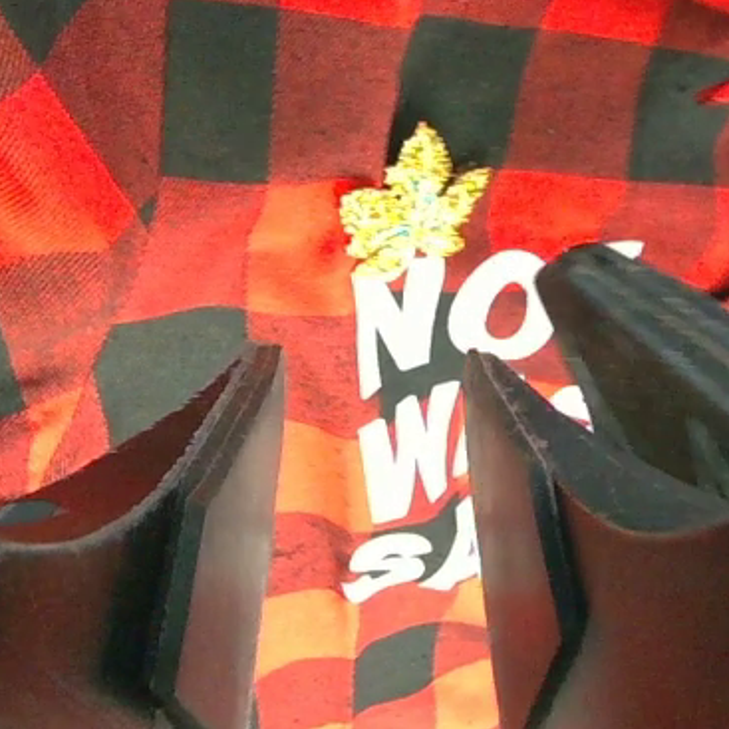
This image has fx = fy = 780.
required lateral move for the garment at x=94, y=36	Left
the gold brooch left-right offset from the fingertips	Right 0.009 m
end effector to the garment axial	0.041 m
